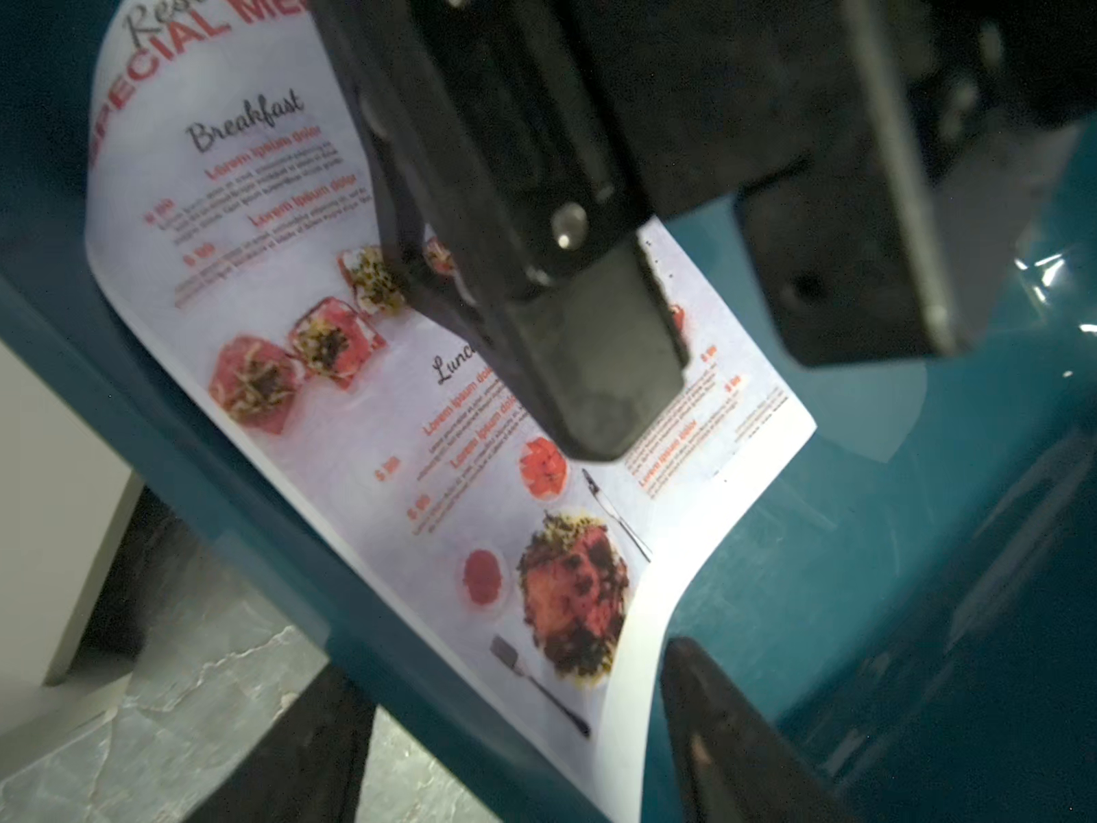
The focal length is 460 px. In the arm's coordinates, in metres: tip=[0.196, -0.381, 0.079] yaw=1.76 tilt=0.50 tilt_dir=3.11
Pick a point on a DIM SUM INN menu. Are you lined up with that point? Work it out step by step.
DIM SUM INN menu: pixel (533, 555)
Spot straight below the gripper: (498, 615)
Offset right in the picture ≈ 0.010 m
Offset up in the picture ≈ 0.012 m
Picture right, in the arm's axes = (cos(yaw), sin(yaw)) = (cos(1.76), sin(1.76)) = (-0.188, 0.982)
Picture up, in the arm's axes = (-sin(yaw), cos(yaw)) = (-0.982, -0.188)
Move = offset right × picture right + offset up × picture up = 0.010 × (-0.188, 0.982) + 0.012 × (-0.982, -0.188) = (-0.014, 0.008) m
New position = tip + move = (0.196, -0.381) + (-0.014, 0.008) = (0.182, -0.373) m
Length of the move = √((-0.014)² + 0.008²) = 0.016 m
Lined up (within 0.02 m)? 0.016 < 0.02, so yes
